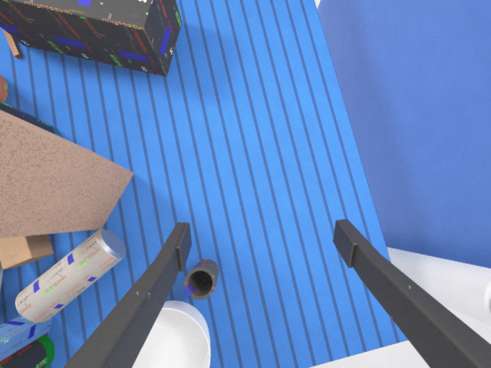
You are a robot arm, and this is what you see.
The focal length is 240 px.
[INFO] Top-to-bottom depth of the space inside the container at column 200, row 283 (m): 0.063
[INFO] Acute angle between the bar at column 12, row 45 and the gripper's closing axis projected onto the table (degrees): 64
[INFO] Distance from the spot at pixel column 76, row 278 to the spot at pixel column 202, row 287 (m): 0.164
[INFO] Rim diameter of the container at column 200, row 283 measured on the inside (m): 0.031
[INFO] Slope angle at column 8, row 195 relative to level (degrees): 90
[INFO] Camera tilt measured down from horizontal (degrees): 82
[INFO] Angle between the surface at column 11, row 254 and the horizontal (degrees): 0
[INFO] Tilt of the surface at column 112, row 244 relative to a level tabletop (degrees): 89
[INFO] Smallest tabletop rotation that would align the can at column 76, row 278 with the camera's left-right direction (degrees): 41
